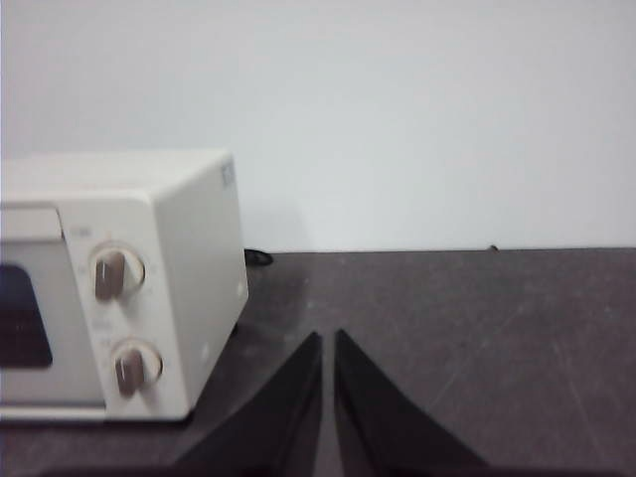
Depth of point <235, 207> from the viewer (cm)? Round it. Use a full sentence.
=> In this image, the depth of point <235, 207> is roughly 46 centimetres.
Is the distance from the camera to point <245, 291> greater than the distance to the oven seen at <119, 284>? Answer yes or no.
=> Yes.
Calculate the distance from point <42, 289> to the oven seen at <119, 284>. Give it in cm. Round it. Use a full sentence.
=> The distance from point <42, 289> to the oven seen at <119, 284> is 6 centimetres.
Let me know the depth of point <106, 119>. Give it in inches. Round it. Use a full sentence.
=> The camera sees point <106, 119> at a depth of 26 inches.
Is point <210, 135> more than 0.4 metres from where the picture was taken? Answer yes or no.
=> Yes.
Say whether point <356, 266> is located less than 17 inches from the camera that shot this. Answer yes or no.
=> No.
